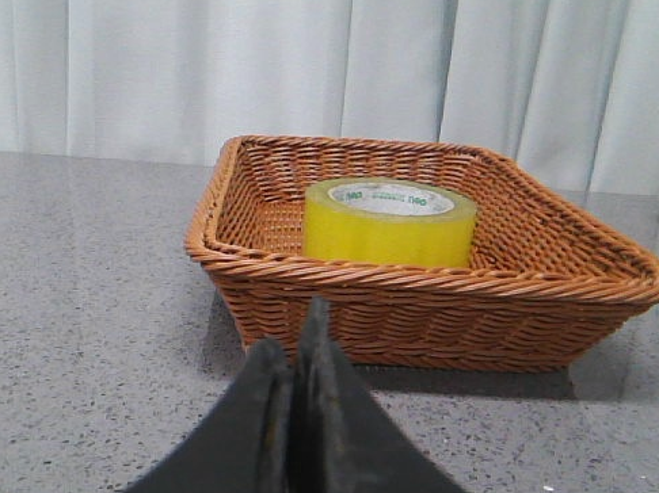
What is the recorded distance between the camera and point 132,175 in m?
0.71

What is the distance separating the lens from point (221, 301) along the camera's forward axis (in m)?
0.41

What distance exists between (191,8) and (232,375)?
517mm

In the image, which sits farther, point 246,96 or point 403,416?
point 246,96

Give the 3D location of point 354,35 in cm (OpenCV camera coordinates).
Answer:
(2.8, -23.3, 73.5)

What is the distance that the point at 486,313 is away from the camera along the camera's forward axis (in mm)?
316

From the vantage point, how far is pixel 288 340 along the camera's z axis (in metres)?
0.33

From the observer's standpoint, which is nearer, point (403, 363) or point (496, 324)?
point (496, 324)

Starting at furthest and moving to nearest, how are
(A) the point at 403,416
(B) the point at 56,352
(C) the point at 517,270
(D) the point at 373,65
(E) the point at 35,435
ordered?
(D) the point at 373,65
(C) the point at 517,270
(B) the point at 56,352
(A) the point at 403,416
(E) the point at 35,435

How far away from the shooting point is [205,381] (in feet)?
1.07

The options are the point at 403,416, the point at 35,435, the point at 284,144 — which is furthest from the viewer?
the point at 284,144

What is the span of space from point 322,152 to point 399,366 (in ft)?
0.97

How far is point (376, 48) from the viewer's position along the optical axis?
0.74 m

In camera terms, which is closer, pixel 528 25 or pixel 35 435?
pixel 35 435

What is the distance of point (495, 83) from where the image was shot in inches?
30.15

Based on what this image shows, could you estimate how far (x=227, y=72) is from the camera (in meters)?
0.75

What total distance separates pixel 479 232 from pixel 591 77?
1.180 feet

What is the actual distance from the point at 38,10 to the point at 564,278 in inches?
25.00

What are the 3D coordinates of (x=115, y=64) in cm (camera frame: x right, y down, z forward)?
(-23.8, -20.4, 73.3)

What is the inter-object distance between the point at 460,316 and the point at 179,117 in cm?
53.6

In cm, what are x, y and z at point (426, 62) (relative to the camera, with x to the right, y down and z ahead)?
(11.0, -20.8, 75.7)

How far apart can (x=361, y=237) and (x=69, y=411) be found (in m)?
0.18

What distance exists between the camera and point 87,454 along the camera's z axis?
0.27 m
